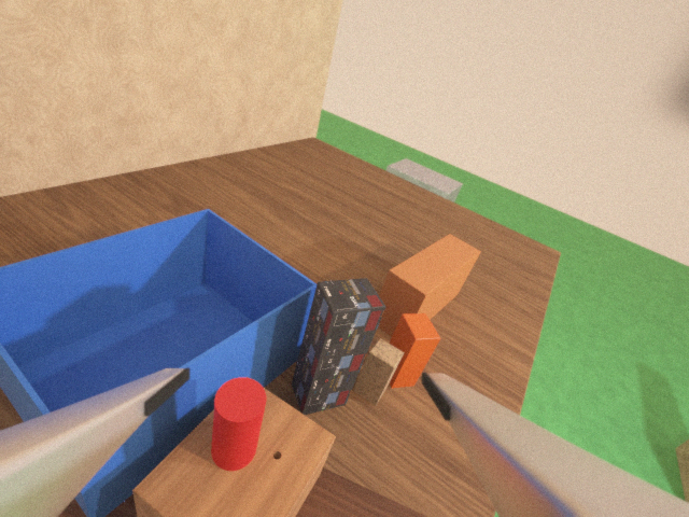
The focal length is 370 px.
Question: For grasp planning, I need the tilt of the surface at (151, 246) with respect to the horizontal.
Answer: 90°

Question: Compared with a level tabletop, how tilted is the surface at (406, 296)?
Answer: 90°

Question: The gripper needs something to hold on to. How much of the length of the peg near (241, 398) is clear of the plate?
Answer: 0.06 m

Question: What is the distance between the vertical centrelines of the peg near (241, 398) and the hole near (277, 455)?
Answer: 0.03 m

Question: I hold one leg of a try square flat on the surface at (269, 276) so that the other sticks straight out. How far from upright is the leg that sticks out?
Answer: 90°

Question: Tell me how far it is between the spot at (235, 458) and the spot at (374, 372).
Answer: 0.18 m

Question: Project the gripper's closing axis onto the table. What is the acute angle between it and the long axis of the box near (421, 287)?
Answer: 49°

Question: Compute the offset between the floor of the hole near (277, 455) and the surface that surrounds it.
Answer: 0.01 m

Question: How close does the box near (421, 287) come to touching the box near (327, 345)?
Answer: 0.11 m

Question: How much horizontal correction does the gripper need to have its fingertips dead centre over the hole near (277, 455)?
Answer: 0.05 m

